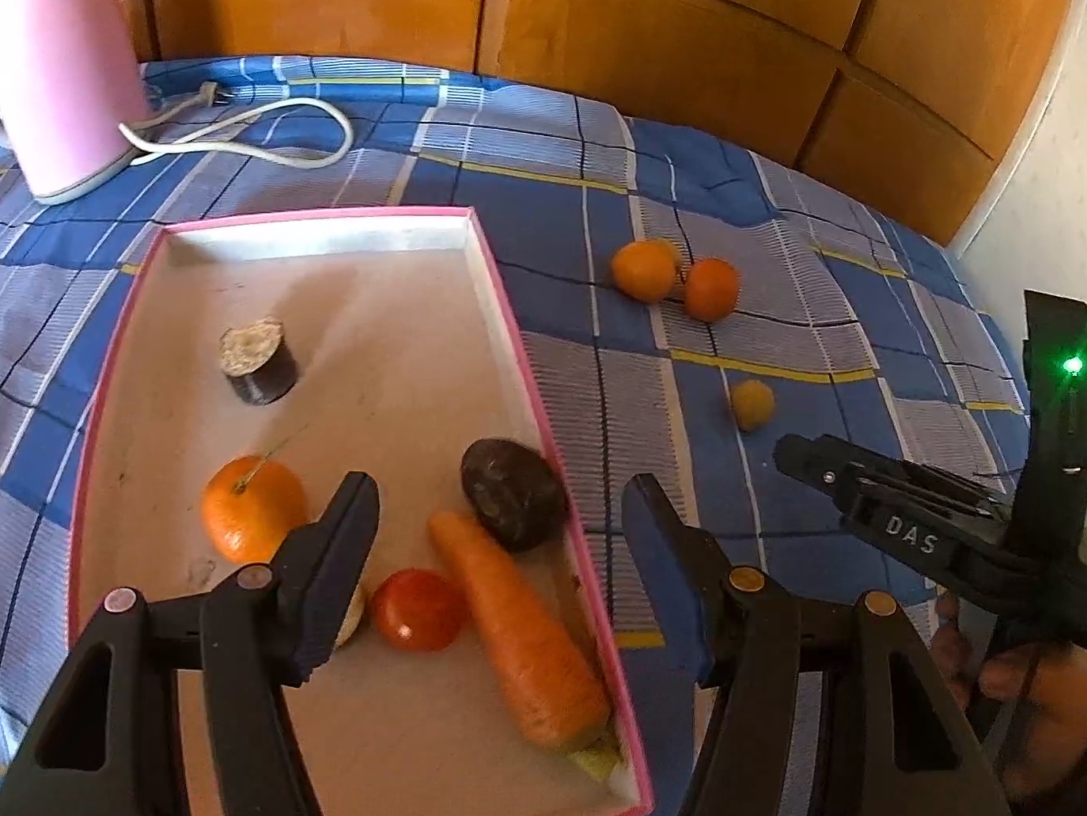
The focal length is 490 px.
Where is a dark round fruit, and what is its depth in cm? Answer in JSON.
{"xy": [517, 499], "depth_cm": 15.9}
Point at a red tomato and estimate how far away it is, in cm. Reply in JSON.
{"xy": [416, 605], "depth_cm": 13.8}
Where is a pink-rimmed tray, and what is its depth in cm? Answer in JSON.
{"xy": [390, 302], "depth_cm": 25.1}
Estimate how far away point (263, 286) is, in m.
0.244
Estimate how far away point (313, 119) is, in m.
0.365
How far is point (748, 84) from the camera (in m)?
0.413
